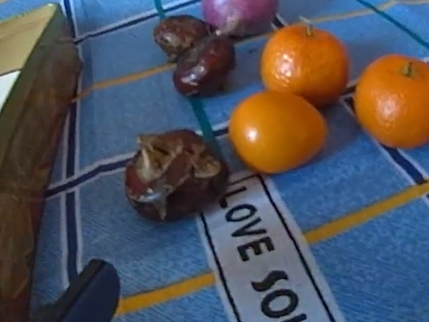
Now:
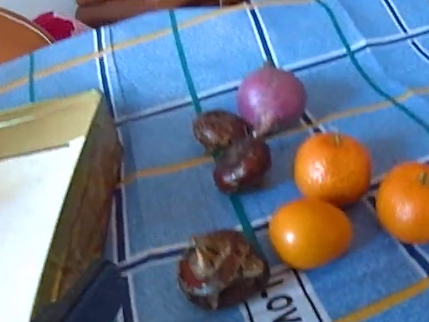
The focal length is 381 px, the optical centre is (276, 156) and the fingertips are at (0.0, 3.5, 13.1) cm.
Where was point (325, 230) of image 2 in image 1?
[294, 127]
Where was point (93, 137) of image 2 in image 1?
[44, 46]
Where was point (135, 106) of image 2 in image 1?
[97, 21]
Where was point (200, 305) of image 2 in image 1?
[147, 216]
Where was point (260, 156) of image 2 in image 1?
[223, 54]
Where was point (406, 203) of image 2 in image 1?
[389, 97]
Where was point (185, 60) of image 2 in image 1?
out of view
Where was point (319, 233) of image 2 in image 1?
[287, 131]
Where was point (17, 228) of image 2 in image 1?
out of view
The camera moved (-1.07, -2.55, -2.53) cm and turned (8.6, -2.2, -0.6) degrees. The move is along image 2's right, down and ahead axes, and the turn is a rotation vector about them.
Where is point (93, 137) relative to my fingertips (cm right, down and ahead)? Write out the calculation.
Match in image 1: (44, 46)
Lens distortion: too large to triangulate
Estimated depth ≈ 22.9 cm
Right of the camera ≈ -11.9 cm
Down from the camera ≈ -1.2 cm
Offset = (right, down, depth) - fingertips = (-11.9, -1.2, 22.9) - (0.0, 3.5, 13.1) = (-11.9, -4.7, 9.8) cm
If I closed now, would that point be between the fingertips? no
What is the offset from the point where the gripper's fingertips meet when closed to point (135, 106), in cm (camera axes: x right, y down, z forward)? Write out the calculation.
Match in image 1: (97, 21)
Lens distortion: too large to triangulate
Estimated depth ≈ 32.7 cm
Right of the camera ≈ -12.7 cm
Down from the camera ≈ -4.5 cm
Offset = (right, down, depth) - fingertips = (-12.7, -4.5, 32.7) - (0.0, 3.5, 13.1) = (-12.7, -8.0, 19.6) cm
If I closed now, would that point be between the fingertips? no
